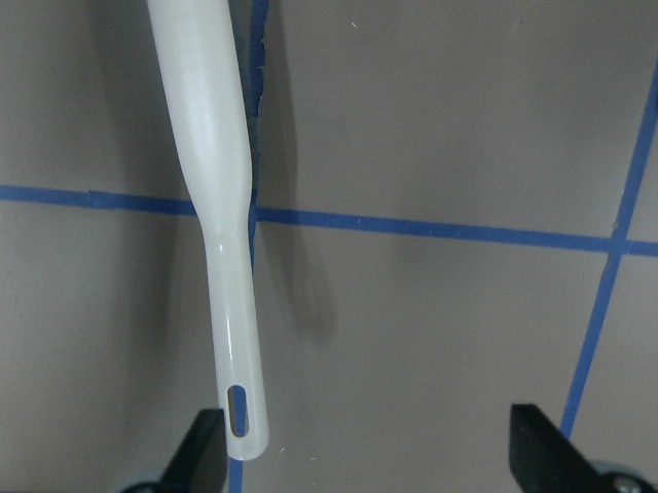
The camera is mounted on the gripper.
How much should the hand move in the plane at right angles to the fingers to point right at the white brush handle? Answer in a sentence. The sideways and vertical offset from the gripper's axis to the white brush handle is 7.7 cm to the left and 15.4 cm up.
